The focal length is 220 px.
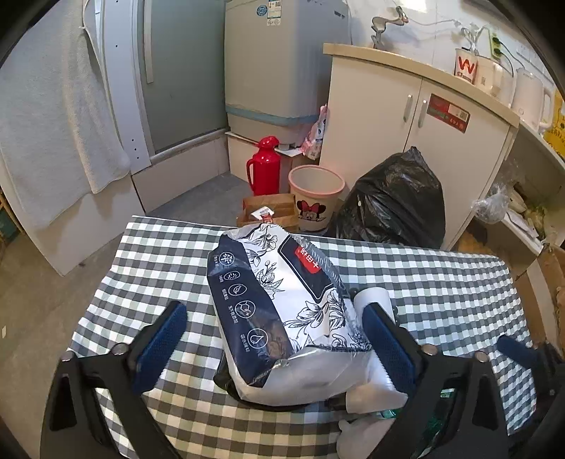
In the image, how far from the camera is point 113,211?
0.849 metres

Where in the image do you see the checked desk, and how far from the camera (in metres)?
(159, 254), 0.210 metres

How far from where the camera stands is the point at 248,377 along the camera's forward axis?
79mm

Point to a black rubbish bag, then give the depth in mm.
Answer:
[392, 205], 637 mm

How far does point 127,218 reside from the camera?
0.936m

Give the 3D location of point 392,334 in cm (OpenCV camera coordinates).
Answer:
(5.0, 3.9, 7.6)

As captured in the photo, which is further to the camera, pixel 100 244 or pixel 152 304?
pixel 100 244

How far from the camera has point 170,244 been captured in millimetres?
218

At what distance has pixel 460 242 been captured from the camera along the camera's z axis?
0.741 m

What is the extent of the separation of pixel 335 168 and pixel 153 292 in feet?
2.936

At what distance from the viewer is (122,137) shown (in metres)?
0.708

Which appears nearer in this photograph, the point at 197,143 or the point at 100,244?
the point at 100,244

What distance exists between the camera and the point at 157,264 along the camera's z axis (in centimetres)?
20.4

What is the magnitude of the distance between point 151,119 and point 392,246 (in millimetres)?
1080

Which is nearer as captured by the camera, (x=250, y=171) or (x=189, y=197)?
(x=250, y=171)

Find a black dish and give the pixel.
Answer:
[226,381]

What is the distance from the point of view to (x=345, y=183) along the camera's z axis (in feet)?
2.969

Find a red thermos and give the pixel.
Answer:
[265,166]

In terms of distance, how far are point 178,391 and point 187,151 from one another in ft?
3.792

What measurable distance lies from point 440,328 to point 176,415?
0.837 ft

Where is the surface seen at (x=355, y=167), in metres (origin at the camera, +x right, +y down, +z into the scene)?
(0.339, -0.310, 0.824)

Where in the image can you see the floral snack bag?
(283, 311)

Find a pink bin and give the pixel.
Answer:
(316,198)
